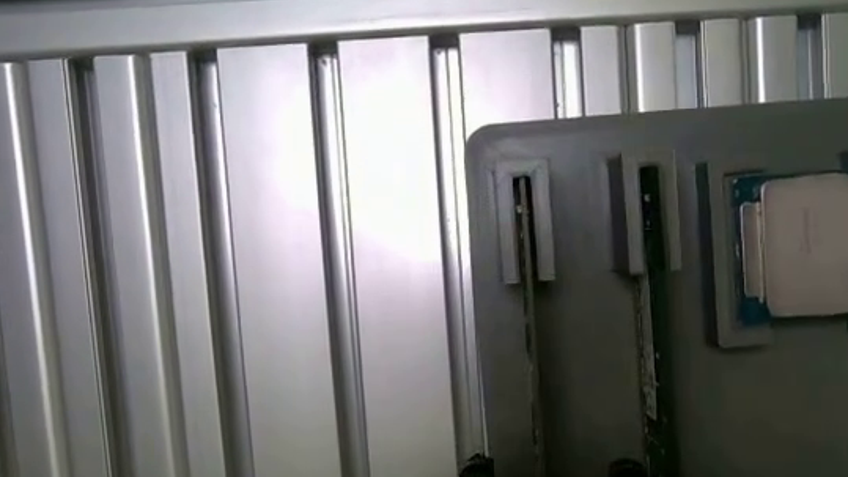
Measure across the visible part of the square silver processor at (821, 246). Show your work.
Actual span ~ 4.2 cm
Edges: (818, 175), (824, 315)
Span in the image = sqrt((824 - 818)**2 + (315 - 175)**2) = 140 px
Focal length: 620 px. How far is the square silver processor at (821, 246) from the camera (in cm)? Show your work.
Distance from the camera = focal length * actual span / span in the image = 620 * 4.2 / 140 = 18.6 cm
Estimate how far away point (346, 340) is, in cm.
21.1
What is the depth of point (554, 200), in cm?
19.5
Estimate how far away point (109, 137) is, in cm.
20.3
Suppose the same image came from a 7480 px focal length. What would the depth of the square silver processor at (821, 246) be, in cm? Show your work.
Distance from the camera = focal length * actual span / span in the image = 7480 * 4.2 / 140 = 224.4 cm
